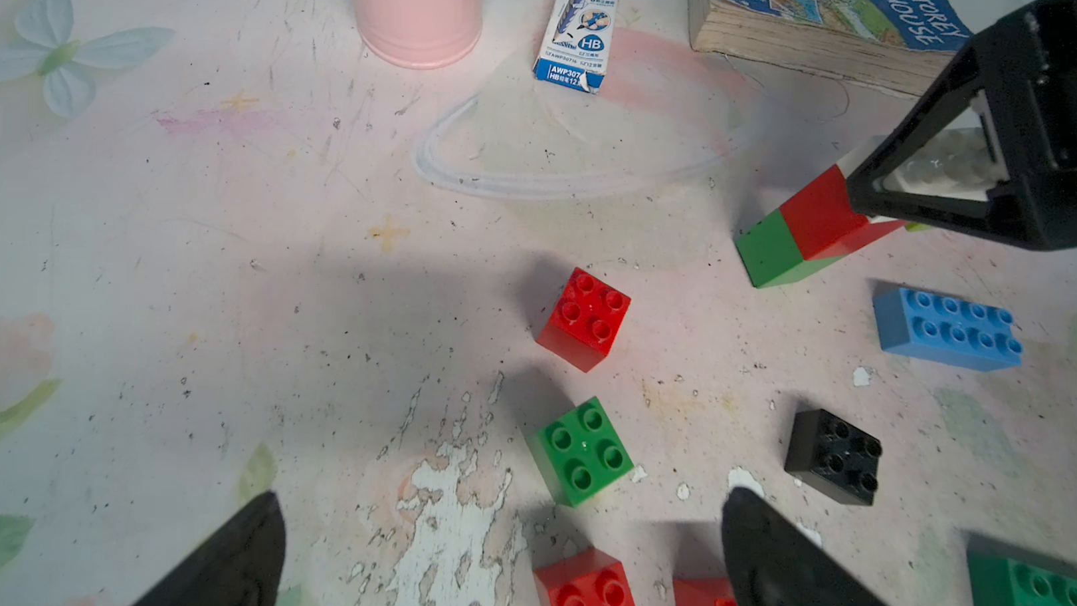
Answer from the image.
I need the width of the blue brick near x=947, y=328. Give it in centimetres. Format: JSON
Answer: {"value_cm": 3.6}
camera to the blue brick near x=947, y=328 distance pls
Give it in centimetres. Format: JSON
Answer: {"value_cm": 25.2}
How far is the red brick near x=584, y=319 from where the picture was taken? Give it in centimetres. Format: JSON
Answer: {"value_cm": 21.9}
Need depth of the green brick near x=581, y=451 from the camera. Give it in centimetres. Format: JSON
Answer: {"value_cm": 19.5}
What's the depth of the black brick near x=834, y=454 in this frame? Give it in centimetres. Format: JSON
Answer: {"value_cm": 21.8}
